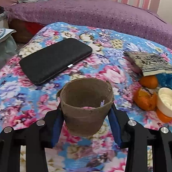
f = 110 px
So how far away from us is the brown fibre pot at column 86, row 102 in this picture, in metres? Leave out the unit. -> 0.124
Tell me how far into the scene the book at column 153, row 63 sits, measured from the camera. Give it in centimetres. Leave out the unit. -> 19.4
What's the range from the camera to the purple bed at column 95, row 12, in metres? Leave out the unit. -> 0.815
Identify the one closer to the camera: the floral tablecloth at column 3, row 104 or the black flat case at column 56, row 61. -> floral tablecloth
